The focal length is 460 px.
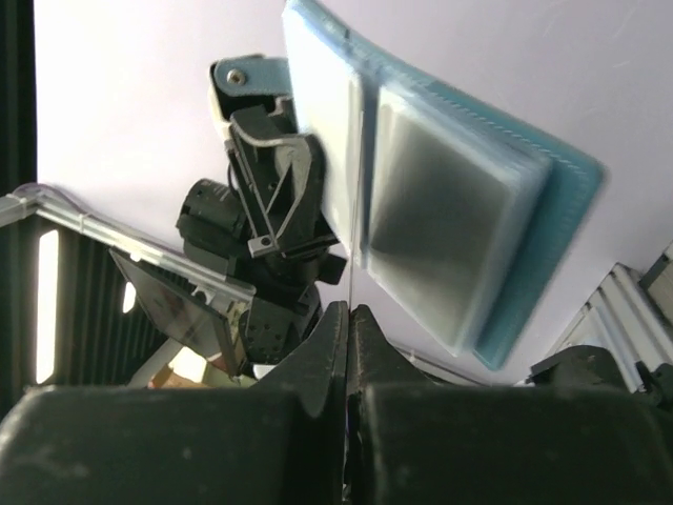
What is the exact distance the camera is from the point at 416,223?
6.11 inches

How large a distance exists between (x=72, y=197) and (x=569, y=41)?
2.637 ft

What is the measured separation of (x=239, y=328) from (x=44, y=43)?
586 mm

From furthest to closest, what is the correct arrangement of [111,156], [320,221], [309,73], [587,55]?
[111,156], [587,55], [320,221], [309,73]

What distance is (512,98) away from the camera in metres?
0.58

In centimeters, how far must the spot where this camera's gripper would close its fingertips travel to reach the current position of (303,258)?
20.9

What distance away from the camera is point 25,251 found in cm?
276.5

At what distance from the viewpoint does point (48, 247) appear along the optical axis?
2785 mm

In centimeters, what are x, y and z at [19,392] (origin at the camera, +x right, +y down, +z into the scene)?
(-215.2, 95.6, 314.7)

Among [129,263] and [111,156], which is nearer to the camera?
[129,263]

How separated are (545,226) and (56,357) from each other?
3944 millimetres

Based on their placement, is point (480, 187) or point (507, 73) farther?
point (507, 73)

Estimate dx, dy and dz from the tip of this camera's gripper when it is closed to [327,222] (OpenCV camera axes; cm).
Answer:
(-0.8, -3.7, 11.0)

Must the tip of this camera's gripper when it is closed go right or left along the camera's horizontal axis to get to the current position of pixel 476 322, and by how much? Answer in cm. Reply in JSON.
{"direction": "right", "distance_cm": 4.5}

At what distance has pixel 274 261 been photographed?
1.190ft

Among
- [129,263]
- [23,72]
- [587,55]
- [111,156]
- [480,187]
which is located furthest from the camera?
[23,72]

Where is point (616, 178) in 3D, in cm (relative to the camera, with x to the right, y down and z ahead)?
(37.6, -9.9, 59.1)

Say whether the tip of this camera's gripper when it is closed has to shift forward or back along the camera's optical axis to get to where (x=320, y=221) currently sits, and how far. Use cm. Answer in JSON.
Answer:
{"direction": "forward", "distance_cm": 10.6}

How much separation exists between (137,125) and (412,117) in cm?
68.5

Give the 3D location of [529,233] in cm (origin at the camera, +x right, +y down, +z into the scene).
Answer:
(5.4, -0.5, 12.4)

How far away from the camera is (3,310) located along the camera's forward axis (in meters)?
2.76

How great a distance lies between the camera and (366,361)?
0.304 feet

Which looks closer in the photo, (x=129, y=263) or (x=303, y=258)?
(x=303, y=258)

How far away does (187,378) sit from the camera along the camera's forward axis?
4.27 metres

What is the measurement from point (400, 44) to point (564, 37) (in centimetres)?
19.8

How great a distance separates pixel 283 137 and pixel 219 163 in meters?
0.50

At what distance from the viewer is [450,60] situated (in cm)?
57.5
